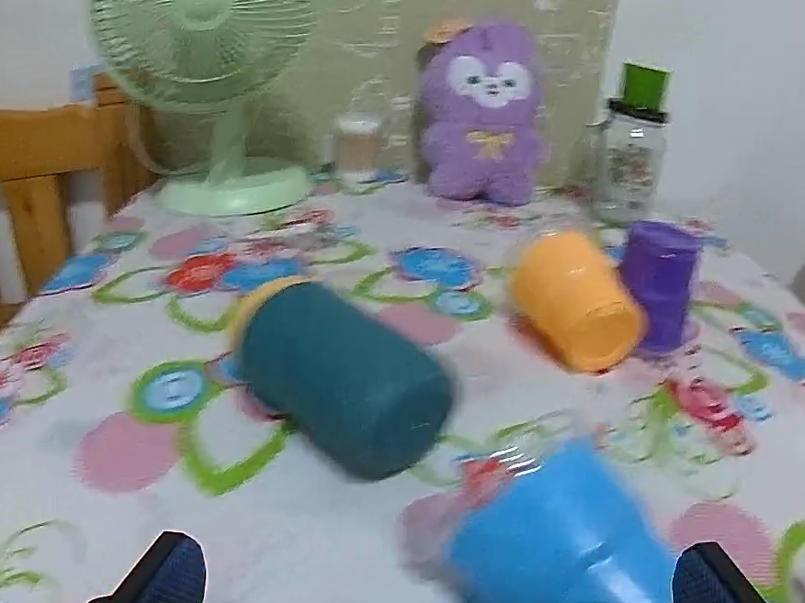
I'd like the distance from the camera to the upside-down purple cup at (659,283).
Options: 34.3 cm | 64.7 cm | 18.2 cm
34.3 cm

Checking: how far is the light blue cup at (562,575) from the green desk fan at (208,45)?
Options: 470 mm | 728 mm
470 mm

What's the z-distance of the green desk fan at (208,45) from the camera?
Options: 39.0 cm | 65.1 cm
39.0 cm

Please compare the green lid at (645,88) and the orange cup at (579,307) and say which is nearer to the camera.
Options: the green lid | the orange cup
the orange cup

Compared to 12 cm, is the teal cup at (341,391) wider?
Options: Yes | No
No

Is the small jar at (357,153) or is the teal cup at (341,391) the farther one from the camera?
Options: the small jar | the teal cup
the small jar

